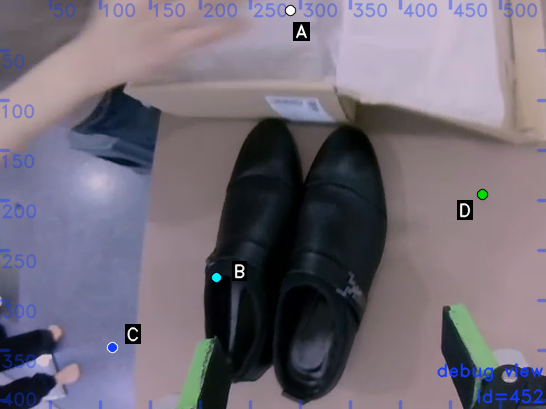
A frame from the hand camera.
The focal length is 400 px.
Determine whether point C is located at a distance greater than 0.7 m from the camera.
yep
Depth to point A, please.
About 0.329 m.
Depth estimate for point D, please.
About 0.372 m from the camera.
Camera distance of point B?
0.359 m, roughly.
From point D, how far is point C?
approx 1.643 m
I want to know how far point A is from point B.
Estimated: 0.251 m.
